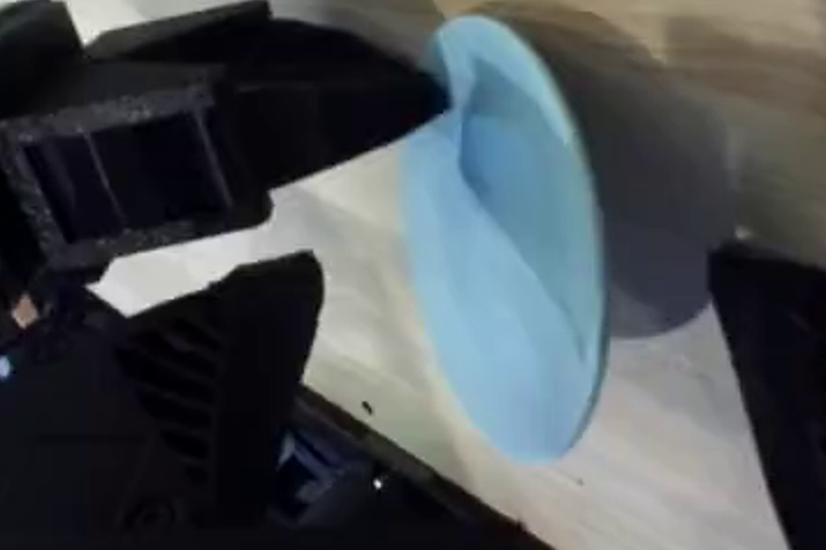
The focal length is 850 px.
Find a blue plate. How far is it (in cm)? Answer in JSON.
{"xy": [495, 172], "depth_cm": 21.9}
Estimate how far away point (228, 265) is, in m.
0.438
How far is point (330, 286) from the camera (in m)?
0.370
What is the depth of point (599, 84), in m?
0.206
